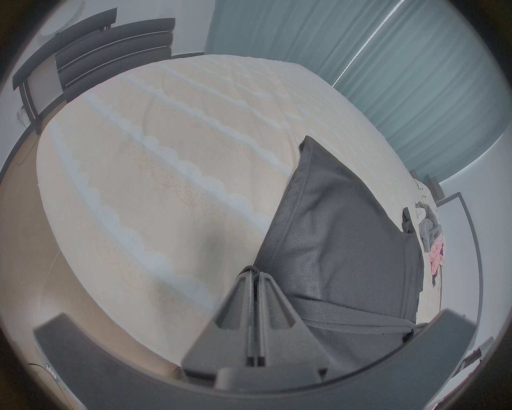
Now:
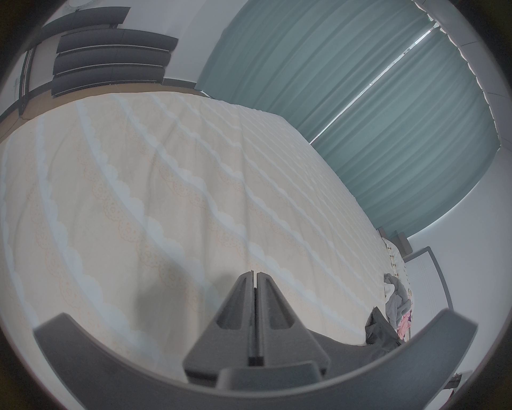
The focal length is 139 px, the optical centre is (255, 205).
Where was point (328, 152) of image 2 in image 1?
[352, 93]
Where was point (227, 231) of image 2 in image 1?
[293, 118]
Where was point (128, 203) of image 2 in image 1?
[235, 101]
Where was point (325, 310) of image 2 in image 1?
[365, 184]
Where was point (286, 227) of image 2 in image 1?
[326, 127]
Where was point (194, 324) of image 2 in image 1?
[291, 151]
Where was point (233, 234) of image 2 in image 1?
[297, 120]
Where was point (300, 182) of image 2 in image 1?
[330, 108]
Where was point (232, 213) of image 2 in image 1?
[293, 112]
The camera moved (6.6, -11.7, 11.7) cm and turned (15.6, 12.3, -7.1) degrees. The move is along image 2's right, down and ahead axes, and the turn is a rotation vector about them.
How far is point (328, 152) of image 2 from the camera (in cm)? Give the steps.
In image 1: (352, 93)
Lens distortion: too large to triangulate
Estimated depth ≈ 121.4 cm
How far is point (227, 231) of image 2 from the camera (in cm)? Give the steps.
In image 1: (293, 118)
Lens distortion: too large to triangulate
Estimated depth ≈ 16.0 cm
